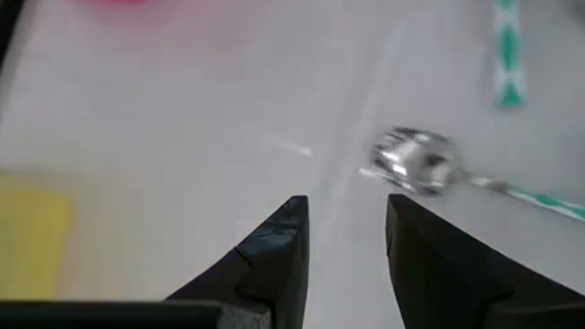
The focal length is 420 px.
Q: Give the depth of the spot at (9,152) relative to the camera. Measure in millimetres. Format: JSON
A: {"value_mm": 353}
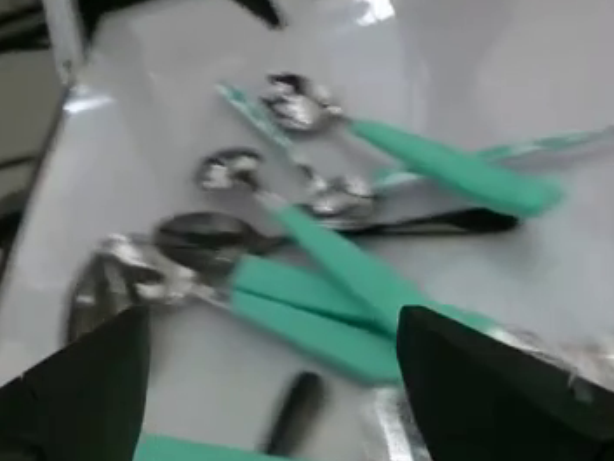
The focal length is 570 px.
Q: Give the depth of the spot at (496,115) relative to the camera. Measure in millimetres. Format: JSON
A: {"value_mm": 316}
